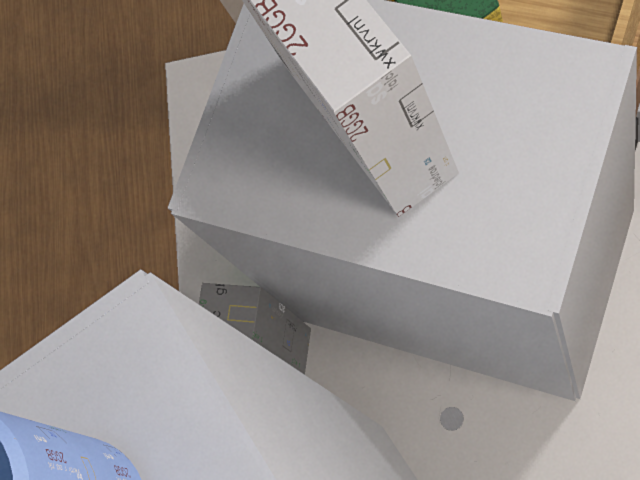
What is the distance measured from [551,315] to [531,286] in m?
0.03

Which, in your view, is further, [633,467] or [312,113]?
[633,467]

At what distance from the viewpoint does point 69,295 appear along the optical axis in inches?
91.17

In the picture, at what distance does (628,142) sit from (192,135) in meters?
0.58

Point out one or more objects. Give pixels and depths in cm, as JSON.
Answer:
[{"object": "box", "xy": [362, 91], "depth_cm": 66.8}]

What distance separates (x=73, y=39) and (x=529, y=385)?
64.09 inches

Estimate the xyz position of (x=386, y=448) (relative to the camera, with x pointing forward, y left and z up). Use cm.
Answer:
(111.7, -6.5, -20.4)

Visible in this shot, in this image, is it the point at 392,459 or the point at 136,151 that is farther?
the point at 136,151

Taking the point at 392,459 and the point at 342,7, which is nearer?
the point at 342,7

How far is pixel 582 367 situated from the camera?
1.10m

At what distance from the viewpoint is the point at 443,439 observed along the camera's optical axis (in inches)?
47.08

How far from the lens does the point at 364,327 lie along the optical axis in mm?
1160

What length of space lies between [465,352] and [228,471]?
550 mm

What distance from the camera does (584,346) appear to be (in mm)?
1065

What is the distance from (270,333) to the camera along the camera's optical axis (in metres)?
1.13

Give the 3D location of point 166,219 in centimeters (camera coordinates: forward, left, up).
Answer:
(231.0, 31.0, 4.1)

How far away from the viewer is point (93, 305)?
24.72 inches

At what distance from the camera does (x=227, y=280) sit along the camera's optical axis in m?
1.31
